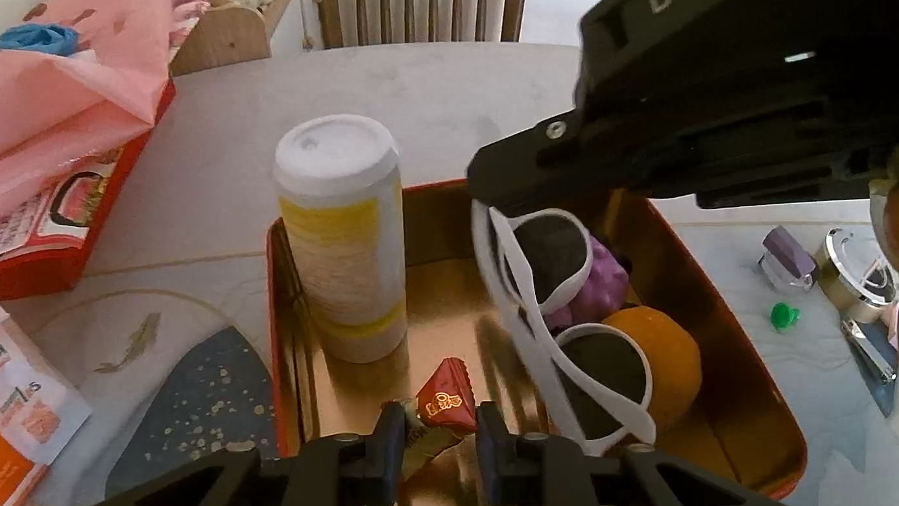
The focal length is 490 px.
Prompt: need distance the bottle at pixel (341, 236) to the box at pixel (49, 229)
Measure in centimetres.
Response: Measured in 3D, the distance from the bottle at pixel (341, 236) to the box at pixel (49, 229) is 13.8 cm.

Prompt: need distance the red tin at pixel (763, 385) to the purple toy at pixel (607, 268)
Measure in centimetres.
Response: Measured in 3D, the distance from the red tin at pixel (763, 385) to the purple toy at pixel (607, 268) is 8.7 cm.

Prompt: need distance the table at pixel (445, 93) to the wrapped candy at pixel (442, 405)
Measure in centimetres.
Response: Measured in 3D, the distance from the table at pixel (445, 93) to the wrapped candy at pixel (442, 405) is 33.8 cm.

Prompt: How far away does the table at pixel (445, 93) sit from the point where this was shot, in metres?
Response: Seen from the camera, the table at pixel (445, 93) lies at a depth of 0.408 m.

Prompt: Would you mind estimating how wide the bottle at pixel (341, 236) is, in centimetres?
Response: For the bottle at pixel (341, 236), the width is 4.2 cm.

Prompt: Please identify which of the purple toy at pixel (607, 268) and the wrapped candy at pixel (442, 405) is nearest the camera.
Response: Of the purple toy at pixel (607, 268) and the wrapped candy at pixel (442, 405), nearest the camera position is the wrapped candy.

